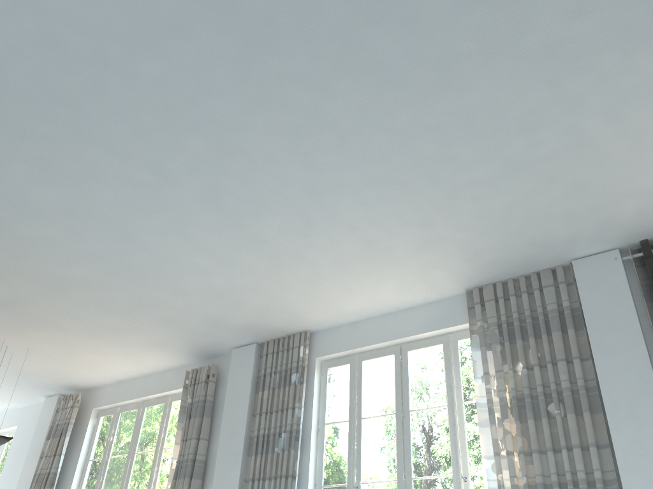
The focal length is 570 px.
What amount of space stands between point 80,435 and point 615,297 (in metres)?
7.15

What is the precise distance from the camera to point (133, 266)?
5.32m

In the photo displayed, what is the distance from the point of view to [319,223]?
461 centimetres

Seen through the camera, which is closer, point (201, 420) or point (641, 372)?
point (641, 372)

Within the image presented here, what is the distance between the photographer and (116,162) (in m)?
4.09

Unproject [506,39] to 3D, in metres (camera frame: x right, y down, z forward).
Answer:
(0.98, -1.16, 3.09)

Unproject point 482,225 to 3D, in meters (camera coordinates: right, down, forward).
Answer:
(1.25, -0.21, 4.53)

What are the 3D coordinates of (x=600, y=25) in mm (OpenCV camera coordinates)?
(1449, -1197, 2992)

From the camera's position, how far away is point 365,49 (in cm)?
319

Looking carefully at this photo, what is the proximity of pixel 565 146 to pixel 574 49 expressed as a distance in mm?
784

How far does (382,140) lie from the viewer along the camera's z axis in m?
3.78

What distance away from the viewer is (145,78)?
135 inches

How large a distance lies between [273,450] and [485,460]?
7.41 feet

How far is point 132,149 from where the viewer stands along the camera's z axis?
13.0 ft

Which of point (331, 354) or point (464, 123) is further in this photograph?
point (331, 354)

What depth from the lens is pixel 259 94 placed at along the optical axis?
349 cm

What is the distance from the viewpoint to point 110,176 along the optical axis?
4223mm

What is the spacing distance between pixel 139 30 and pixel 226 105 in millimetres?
669

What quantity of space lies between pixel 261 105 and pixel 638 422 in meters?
3.41

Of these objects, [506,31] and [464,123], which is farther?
[464,123]

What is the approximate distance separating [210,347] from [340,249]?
277 cm

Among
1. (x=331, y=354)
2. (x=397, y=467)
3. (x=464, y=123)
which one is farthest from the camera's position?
(x=331, y=354)

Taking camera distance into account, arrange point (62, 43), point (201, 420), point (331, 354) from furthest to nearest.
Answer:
point (201, 420) > point (331, 354) > point (62, 43)
